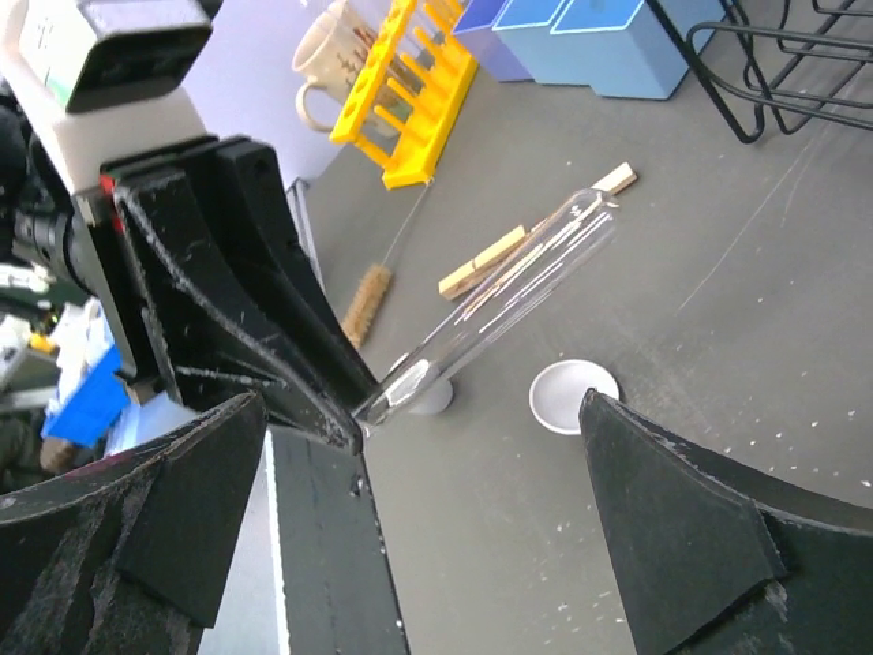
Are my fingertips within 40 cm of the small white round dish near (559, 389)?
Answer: yes
